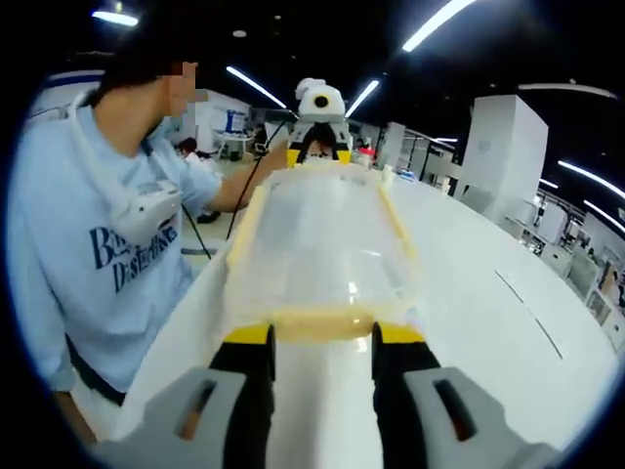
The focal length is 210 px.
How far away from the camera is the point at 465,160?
2.735 metres

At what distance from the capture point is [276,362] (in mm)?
146

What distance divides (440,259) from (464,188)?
3264 mm

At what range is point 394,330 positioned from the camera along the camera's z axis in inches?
3.72

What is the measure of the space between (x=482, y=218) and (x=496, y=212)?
1.727 metres

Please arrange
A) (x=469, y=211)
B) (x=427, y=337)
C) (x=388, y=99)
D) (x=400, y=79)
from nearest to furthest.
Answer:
(x=427, y=337) → (x=469, y=211) → (x=400, y=79) → (x=388, y=99)

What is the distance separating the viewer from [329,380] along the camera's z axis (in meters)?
0.138

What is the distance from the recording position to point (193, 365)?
4.60 inches

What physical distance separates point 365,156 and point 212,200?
2.151 feet

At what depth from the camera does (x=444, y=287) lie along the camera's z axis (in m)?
0.283

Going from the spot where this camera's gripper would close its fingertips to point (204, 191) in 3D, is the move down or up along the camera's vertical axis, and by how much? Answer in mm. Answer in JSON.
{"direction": "up", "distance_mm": 158}

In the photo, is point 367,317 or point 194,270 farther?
point 194,270

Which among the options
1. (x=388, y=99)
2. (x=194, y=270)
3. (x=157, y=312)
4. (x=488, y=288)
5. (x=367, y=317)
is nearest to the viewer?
(x=367, y=317)

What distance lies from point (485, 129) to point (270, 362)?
12.280 feet

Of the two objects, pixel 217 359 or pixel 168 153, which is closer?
pixel 217 359

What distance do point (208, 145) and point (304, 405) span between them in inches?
240.97

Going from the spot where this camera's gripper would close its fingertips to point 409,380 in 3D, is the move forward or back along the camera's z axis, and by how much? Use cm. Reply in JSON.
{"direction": "back", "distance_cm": 7.4}

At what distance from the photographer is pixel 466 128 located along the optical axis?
9.028 ft

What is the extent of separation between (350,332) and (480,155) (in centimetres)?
354.3

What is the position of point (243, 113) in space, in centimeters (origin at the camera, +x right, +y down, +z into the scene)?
(-255.6, -389.7, 532.3)

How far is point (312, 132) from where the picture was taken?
32.9 centimetres

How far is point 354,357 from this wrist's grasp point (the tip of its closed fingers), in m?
0.068

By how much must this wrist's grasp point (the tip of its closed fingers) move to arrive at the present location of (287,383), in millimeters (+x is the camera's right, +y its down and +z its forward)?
(-40, 60, 2)

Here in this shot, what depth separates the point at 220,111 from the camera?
450.1 cm

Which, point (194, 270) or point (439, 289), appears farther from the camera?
point (194, 270)

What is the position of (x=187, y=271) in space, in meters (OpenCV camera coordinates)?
(-0.276, 0.070, 0.343)

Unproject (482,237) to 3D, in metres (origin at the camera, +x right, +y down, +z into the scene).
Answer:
(0.578, 0.006, 0.584)
